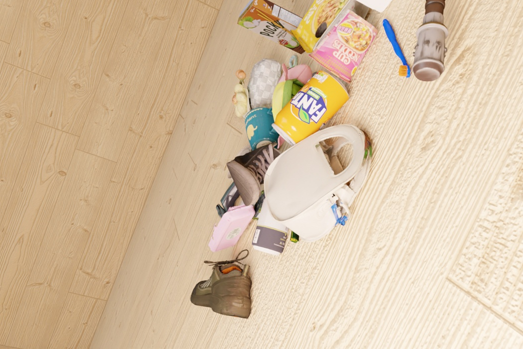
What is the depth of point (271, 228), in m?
0.885
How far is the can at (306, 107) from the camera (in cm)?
86.7
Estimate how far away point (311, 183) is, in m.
0.737
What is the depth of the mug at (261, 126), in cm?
112.8
